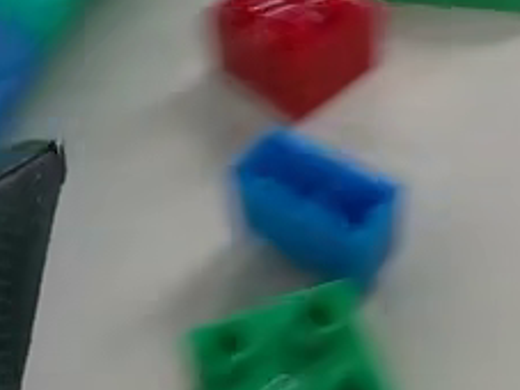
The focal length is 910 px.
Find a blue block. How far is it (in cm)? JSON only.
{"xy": [312, 203], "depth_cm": 18.4}
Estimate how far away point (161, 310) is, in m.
0.19
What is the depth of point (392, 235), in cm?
18.6
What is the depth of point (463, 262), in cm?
19.1
